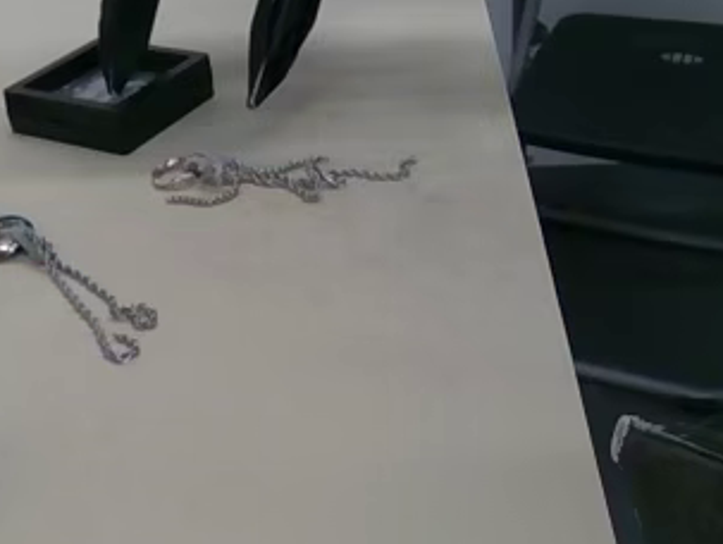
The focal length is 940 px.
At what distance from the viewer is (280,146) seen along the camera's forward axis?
1.290 ft

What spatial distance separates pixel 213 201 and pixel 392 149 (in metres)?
0.077

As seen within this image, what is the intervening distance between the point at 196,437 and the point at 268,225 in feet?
0.365

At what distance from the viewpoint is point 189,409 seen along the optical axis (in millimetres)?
258

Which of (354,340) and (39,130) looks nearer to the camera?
(354,340)

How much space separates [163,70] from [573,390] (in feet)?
0.852

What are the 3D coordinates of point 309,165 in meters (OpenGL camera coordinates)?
(-0.021, 0.041, -0.371)

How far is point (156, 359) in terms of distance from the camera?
0.909 ft

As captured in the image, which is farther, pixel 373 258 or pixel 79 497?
pixel 373 258

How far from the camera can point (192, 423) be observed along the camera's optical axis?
9.97 inches

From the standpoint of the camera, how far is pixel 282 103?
1.401ft

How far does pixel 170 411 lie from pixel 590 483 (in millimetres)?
111

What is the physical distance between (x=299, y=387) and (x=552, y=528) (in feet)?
0.260

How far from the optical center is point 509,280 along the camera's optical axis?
1.005 feet

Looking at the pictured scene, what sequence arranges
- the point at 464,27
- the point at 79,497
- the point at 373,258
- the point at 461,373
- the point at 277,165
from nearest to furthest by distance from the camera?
1. the point at 79,497
2. the point at 461,373
3. the point at 373,258
4. the point at 277,165
5. the point at 464,27

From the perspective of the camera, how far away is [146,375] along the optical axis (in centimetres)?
27.1

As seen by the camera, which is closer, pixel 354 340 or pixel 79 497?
pixel 79 497

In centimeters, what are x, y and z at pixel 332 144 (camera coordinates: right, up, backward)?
(-1.3, 5.2, -39.1)

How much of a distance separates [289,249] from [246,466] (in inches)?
4.11

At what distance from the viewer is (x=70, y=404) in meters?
0.260

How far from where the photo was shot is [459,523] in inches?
8.79

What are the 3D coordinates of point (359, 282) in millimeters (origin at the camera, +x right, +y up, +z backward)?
(-2, -4, -308)

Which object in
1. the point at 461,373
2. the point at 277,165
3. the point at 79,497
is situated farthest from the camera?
the point at 277,165
